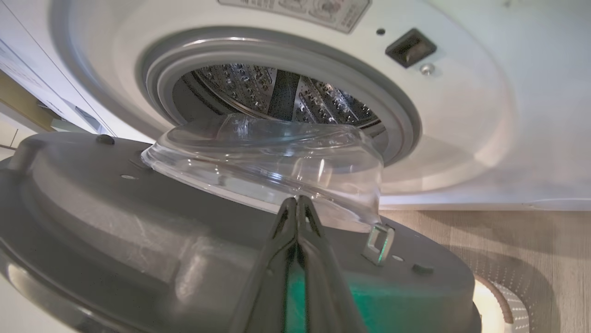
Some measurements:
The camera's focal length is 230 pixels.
How far into the scene is point x=125, y=32, counting from the camera? Round it. approx. 6 in
In this picture, how far from the camera is point x=288, y=21? Round it. approx. 5 in
Quick one: depth of point x=482, y=242? Round it. approx. 17 in
